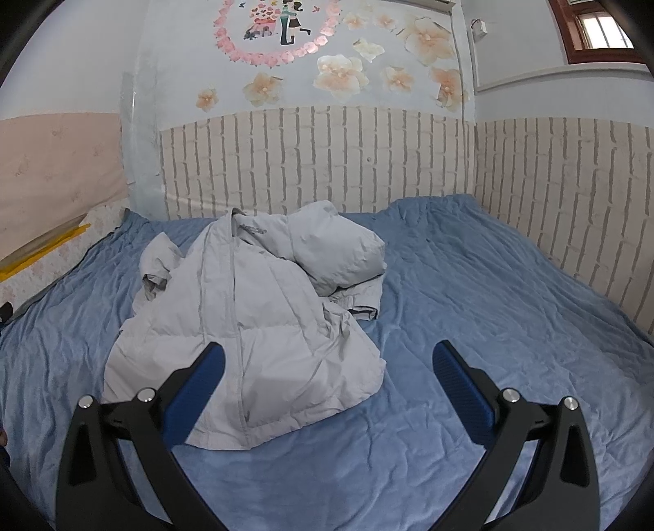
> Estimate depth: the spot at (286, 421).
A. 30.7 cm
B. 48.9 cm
A.
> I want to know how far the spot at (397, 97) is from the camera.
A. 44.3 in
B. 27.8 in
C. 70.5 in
A.
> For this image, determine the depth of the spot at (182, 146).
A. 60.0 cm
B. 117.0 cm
B.
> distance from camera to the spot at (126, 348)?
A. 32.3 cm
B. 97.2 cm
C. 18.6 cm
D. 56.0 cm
A.
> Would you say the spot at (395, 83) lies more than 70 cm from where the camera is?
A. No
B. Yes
B.
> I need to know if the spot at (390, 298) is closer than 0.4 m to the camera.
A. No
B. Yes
A.
